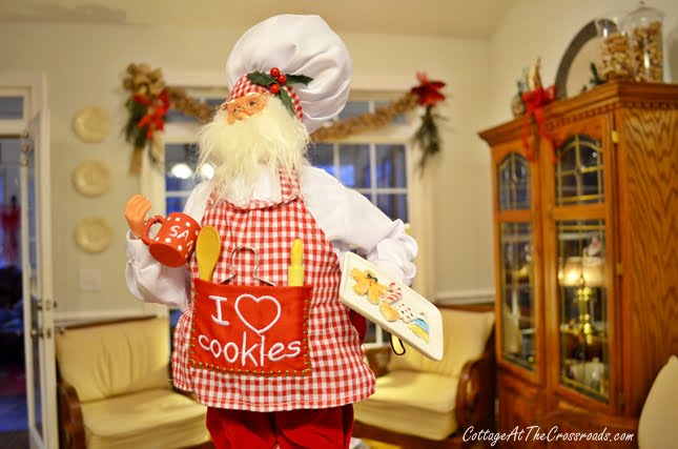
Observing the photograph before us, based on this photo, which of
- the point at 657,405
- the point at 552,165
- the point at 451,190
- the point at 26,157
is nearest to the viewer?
the point at 657,405

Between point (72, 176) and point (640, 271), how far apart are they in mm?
3126

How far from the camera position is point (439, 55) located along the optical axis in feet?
13.7

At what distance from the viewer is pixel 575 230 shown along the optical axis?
8.70 ft

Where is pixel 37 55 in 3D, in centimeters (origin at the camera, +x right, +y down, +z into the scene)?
(-181, -102, 365)

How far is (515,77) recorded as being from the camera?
12.8 ft

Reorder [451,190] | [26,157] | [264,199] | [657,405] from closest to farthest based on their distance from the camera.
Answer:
[264,199], [657,405], [26,157], [451,190]

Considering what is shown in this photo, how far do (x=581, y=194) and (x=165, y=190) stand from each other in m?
2.54

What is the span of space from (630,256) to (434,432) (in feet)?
4.74

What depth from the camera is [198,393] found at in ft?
3.95

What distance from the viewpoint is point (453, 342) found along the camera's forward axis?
3695 millimetres

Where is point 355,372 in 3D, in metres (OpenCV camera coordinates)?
(0.03, 0.30, 1.22)

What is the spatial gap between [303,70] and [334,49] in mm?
83

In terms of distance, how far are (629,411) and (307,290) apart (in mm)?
1752

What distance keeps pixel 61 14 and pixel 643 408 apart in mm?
3634

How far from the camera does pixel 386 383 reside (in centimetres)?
357

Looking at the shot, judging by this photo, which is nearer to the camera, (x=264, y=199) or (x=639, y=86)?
(x=264, y=199)

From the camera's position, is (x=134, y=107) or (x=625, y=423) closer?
(x=625, y=423)

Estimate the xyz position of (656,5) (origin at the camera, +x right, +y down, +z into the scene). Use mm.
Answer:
(1421, -979, 2721)

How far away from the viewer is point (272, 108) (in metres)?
1.30

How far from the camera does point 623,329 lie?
234 cm

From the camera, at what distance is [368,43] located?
405 centimetres

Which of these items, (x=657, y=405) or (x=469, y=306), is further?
(x=469, y=306)
